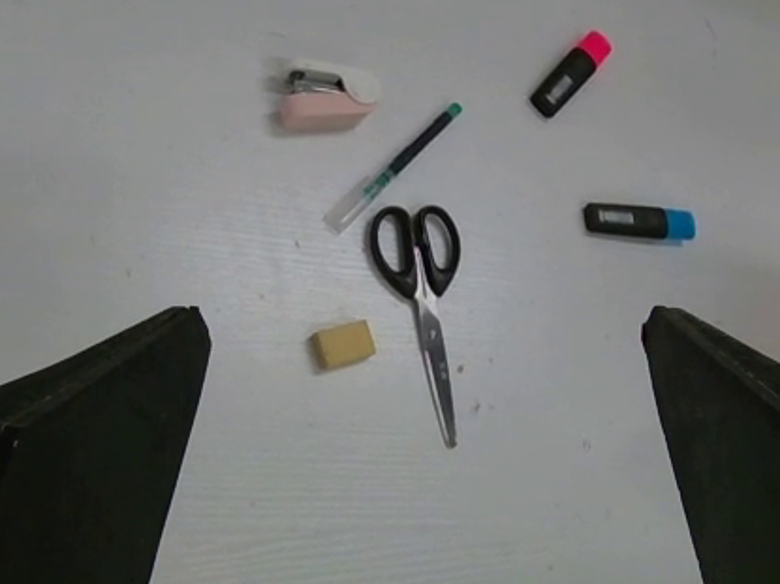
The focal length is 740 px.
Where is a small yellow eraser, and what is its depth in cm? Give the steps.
Position in the image: (343, 344)
Edges: (317, 353), (371, 337)
Size in pixels = √((371 − 317)² + (353 − 337)²) = 56 px
Actual size ≈ 3.3 cm
Depth = focal length × actual size ÷ size in pixels = 740 × 3.3 ÷ 56 = 43.6 cm
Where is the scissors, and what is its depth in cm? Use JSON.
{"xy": [418, 278], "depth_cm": 47.7}
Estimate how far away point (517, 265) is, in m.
0.525
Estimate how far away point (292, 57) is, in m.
0.488
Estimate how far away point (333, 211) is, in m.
0.466
